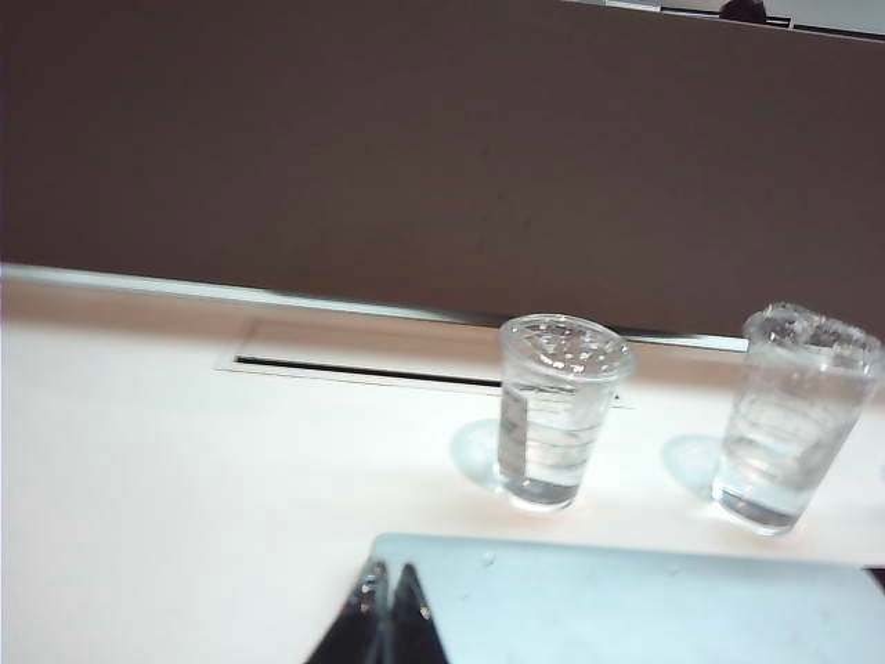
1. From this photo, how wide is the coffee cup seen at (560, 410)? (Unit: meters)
0.072
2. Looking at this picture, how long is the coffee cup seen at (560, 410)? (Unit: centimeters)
14.1
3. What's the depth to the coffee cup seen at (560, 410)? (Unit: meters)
0.417
